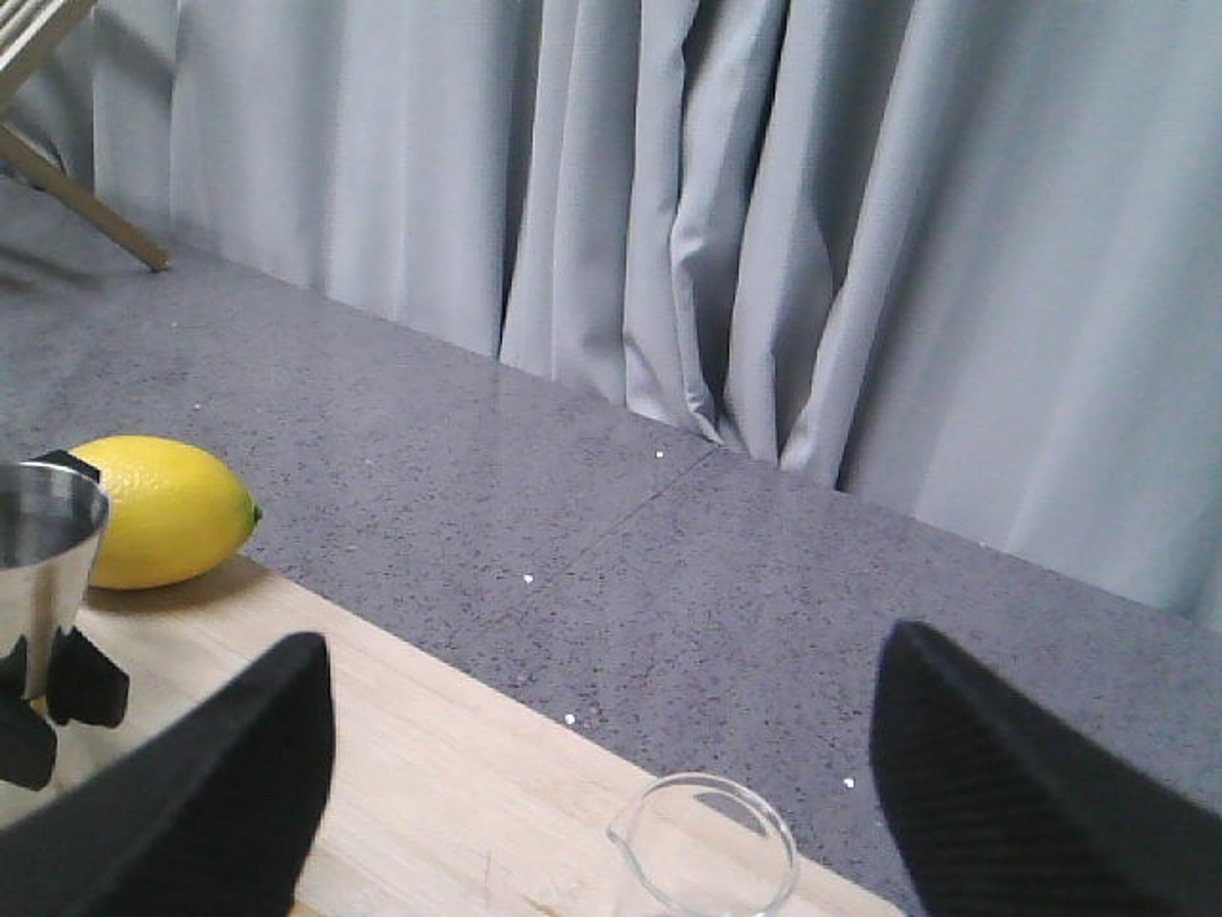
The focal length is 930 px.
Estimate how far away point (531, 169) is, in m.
0.680
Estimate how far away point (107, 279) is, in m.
0.781
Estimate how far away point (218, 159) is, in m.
0.833
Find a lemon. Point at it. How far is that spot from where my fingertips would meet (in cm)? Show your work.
Where the fingertips would meet: pixel (623, 692), depth ≈ 11.7 cm
Lemon: pixel (163, 507), depth ≈ 37.9 cm
Ahead = object depth - fingertip depth = 37.9 - 11.7 = 26.2 cm
Right of the fingertips ≈ -18.4 cm
Down from the fingertips ≈ -0.4 cm
Total distance = √(ahead² + right² + down²) = √(26.2² + (-18.4)² + (-0.4)²) = 32.0 cm
